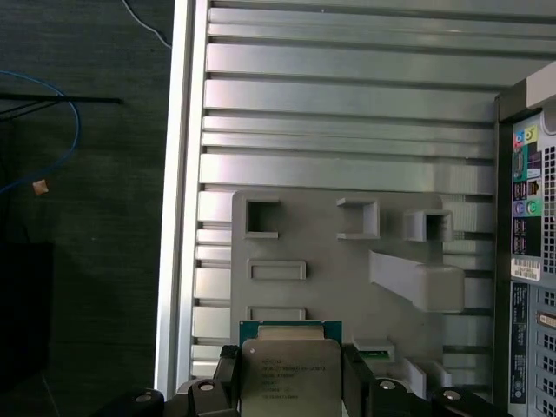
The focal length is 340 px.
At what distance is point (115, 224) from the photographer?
1184mm

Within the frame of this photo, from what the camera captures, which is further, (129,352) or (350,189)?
(129,352)

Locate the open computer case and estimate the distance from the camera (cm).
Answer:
(526, 261), 32.2 cm

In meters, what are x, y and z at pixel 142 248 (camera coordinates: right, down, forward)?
(-0.467, 0.121, 1.181)

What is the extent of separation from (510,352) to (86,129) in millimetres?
1318

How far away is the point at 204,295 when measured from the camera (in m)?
0.356

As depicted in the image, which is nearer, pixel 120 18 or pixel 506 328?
pixel 506 328

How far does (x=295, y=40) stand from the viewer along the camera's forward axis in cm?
36.5

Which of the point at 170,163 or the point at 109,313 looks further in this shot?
the point at 109,313

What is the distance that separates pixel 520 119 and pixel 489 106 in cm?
4.1

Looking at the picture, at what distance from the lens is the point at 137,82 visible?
1.197m

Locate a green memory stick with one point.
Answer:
(373,353)

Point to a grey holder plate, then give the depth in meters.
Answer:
[321, 261], 0.351 meters

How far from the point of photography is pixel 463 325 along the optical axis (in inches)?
14.05

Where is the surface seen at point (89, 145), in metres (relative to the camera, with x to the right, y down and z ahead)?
(-0.660, -0.236, 1.193)

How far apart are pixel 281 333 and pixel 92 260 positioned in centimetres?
121.2

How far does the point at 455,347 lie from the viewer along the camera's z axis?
0.356 meters

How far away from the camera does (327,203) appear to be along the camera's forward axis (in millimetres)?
354

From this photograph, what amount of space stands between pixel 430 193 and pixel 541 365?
19.2cm

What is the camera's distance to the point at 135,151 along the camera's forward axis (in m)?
1.193
